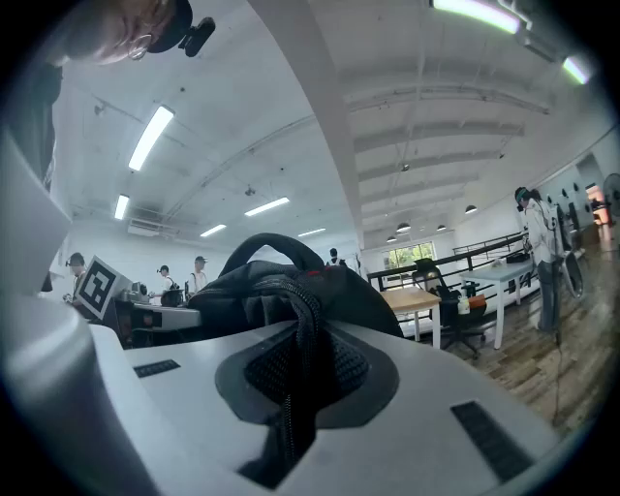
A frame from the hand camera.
Q: How far away does the spot at (350, 226) sit from the point where this was shot?
A: Approximately 671 centimeters.
Q: Kindly provide the distance between the spot at (285, 121) and the spot at (300, 214).
A: Approximately 434 centimeters.
Q: Distance of the spot at (387, 263) from the lens?
A: Approximately 766 centimeters.
Q: Estimate the distance between the camera and the spot at (273, 113).
A: Approximately 173 centimeters.
Q: For this image, determine the depth of the spot at (285, 121).
A: Approximately 191 centimeters.
Q: What's the camera's distance to the spot at (300, 214)?
A: Approximately 621 centimeters.
Q: What's the distance from my viewpoint to the spot at (194, 210)?
A: Approximately 398 centimeters.
